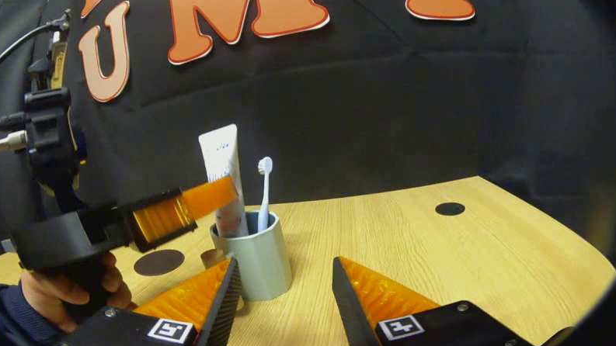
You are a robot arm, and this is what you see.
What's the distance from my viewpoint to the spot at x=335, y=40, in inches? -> Roughly 15.0 in.
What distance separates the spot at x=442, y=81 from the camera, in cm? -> Looks like 38.5 cm.
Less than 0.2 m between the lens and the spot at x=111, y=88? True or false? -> False
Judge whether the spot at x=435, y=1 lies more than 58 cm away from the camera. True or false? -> False
